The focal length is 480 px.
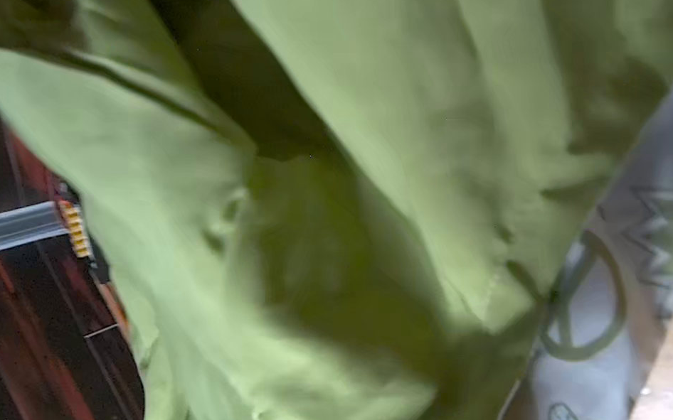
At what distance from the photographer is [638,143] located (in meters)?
0.094

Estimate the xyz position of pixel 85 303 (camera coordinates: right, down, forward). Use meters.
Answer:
(-0.412, 0.156, 0.903)

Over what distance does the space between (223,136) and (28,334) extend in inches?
34.13

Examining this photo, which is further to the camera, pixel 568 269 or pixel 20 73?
pixel 20 73

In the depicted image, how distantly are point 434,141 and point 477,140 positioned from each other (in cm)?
1.0

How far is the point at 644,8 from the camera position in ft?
0.287

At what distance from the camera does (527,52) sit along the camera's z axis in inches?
3.81

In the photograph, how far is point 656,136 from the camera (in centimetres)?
9.2

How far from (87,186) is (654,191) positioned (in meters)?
0.160

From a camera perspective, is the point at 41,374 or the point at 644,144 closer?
the point at 644,144

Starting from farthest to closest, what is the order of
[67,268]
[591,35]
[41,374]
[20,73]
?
1. [67,268]
2. [41,374]
3. [20,73]
4. [591,35]

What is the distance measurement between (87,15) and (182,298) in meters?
0.078

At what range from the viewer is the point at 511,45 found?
0.321 ft

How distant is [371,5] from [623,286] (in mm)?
82

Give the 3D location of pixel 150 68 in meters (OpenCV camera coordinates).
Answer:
(-0.047, -0.034, 0.148)

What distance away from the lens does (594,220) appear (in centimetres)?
10.1

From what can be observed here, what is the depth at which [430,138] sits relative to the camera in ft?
0.367

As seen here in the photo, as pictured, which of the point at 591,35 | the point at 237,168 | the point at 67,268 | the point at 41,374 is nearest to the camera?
the point at 591,35

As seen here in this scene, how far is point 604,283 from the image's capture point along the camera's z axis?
0.333ft

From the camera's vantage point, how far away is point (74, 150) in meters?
0.163

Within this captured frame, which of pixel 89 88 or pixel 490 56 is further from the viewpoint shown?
pixel 89 88

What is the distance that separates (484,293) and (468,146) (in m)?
0.035

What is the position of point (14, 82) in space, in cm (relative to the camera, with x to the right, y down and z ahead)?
(-8.9, -3.2, 16.6)
